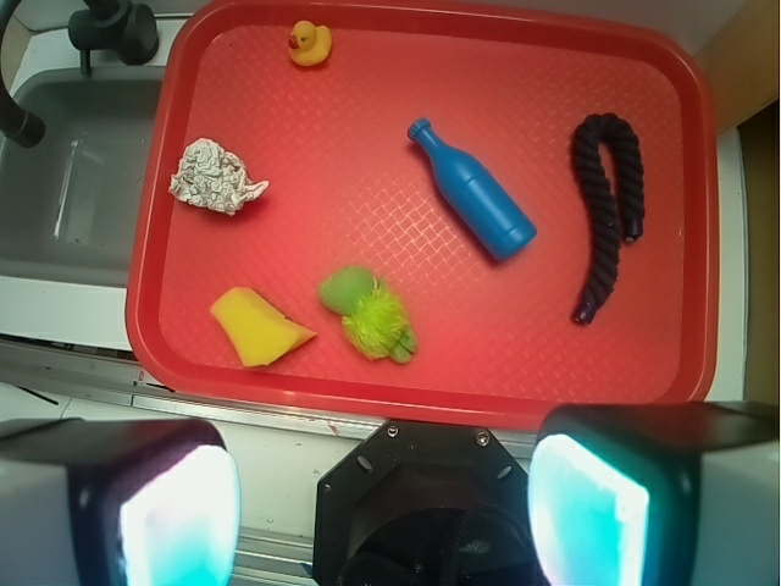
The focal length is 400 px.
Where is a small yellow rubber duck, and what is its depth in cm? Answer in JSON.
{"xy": [309, 43], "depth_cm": 29.1}
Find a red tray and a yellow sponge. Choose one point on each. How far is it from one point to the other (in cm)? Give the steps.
Red tray: pixel (682, 183), depth ≈ 28.6 cm
Yellow sponge: pixel (259, 327), depth ≈ 26.4 cm
Difference across the image ≈ 32.7 cm
Depth difference = 28.6 - 26.4 = 2.2 cm
Total distance = sqrt(difference across the image^2 + depth difference^2) = sqrt(32.7^2 + 2.2^2) = 32.8 cm
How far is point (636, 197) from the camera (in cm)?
27.6
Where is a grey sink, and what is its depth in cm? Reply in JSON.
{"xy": [72, 208], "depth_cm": 32.1}
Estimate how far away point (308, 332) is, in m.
0.276
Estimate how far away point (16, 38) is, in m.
0.339
